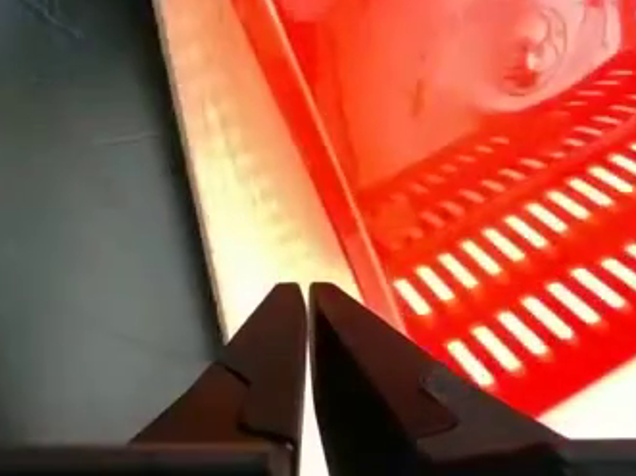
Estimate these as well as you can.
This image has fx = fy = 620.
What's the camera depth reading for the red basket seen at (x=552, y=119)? Approx. 7.4 in.
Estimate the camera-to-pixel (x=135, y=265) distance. Approx. 7.8 in.
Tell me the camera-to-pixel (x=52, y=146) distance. Approx. 6.8 in.
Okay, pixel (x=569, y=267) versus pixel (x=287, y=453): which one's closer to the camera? Pixel (x=287, y=453).
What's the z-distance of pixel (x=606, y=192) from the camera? Approx. 6.8 in.
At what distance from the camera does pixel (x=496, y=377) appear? Approx. 5.8 in.
